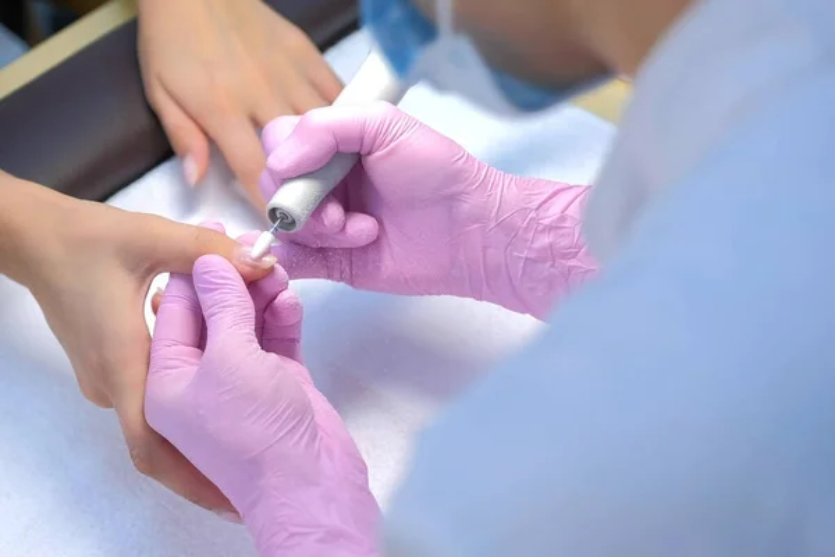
Input: check: width of the pink latex glove near <425, 215> < 16 centimetres?
Output: yes
Input: Camera-to-white drill handle near <341, 163> range? Reply in plain English.
Output: The depth is 64.3 centimetres.
